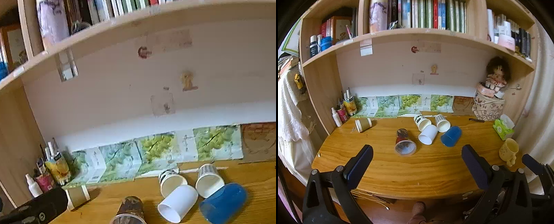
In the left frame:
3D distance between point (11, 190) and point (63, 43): 0.57 metres
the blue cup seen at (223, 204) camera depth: 0.38 metres
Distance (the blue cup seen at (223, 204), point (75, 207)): 0.46 metres
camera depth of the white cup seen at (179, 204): 0.44 metres
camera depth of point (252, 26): 0.52 metres
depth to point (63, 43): 0.38 metres
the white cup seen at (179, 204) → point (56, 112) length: 0.60 metres
